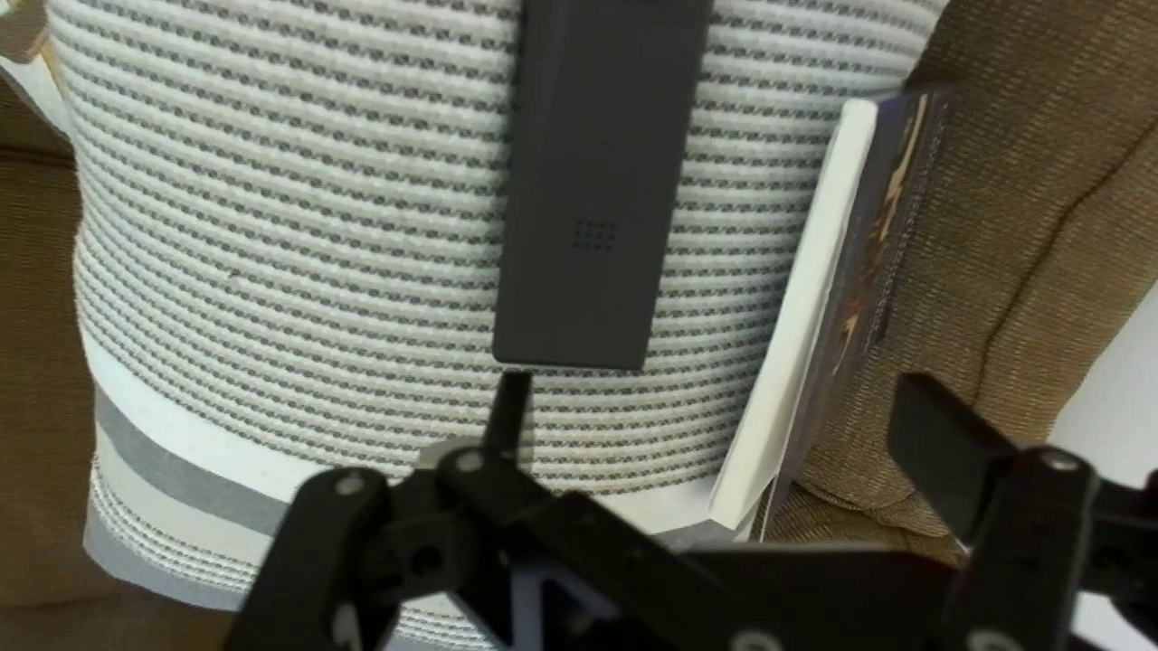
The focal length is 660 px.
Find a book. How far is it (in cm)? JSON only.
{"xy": [802, 358], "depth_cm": 21.7}
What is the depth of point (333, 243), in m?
0.18
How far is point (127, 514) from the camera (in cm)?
28.1
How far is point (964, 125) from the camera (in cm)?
35.8
